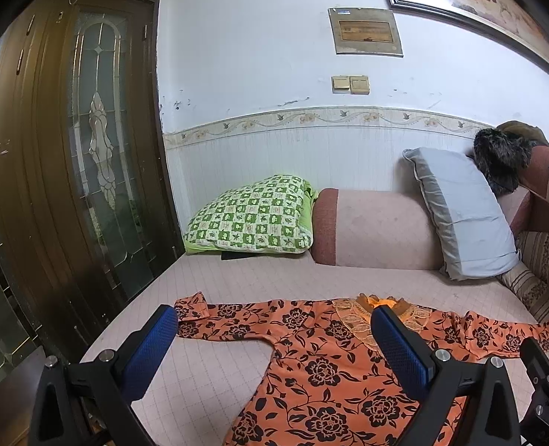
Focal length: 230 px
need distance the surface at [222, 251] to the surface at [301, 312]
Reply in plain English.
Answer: Around 17 inches, point to point.
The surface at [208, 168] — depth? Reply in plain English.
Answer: 48 inches, roughly.
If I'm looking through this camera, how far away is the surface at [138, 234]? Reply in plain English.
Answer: Its depth is about 41 inches.
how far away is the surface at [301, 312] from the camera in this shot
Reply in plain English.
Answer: I'd estimate 22 inches.
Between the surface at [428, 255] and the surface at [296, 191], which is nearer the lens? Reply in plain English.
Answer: I'd say the surface at [428, 255].
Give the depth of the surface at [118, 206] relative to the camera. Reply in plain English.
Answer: The camera is 36 inches from the surface at [118, 206].
